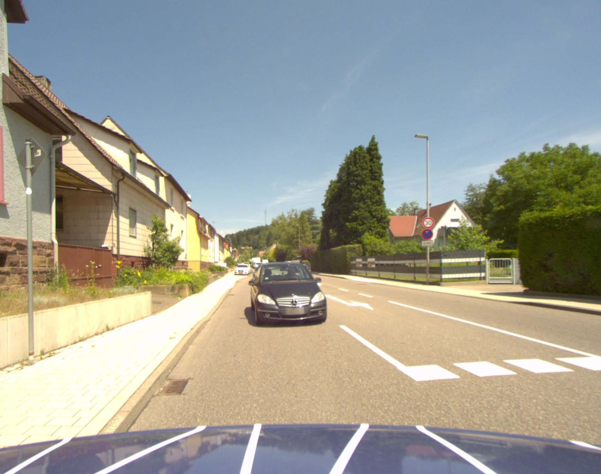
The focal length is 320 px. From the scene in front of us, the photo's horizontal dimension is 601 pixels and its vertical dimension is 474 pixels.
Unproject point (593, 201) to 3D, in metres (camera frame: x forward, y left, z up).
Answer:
(43.51, -34.17, 3.91)

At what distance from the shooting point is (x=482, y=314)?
31.1 ft

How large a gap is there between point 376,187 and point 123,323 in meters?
31.6

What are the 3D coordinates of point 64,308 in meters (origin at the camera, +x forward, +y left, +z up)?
(5.58, 4.69, -1.39)

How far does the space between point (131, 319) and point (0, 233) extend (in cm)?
342

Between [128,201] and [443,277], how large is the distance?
1599 cm

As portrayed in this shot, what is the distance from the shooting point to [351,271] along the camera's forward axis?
1231 inches

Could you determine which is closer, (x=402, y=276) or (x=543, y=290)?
(x=543, y=290)

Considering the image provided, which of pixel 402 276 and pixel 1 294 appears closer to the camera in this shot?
pixel 1 294

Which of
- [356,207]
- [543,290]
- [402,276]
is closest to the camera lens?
[543,290]

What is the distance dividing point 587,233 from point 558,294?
2.12 meters

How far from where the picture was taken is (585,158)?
4627cm

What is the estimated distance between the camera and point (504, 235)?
48.4 m

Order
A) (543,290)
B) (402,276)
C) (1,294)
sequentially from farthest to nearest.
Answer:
1. (402,276)
2. (543,290)
3. (1,294)

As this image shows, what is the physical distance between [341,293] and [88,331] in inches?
476

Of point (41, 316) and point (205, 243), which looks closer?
point (41, 316)

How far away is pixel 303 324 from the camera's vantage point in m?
8.37

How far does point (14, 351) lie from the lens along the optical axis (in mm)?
3768

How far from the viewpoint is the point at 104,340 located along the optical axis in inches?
228

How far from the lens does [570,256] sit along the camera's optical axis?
35.7 ft

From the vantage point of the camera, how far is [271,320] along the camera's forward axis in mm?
7836

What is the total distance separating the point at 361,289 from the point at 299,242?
50.9 metres

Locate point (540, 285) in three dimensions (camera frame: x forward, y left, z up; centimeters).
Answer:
(1184, -794, -171)
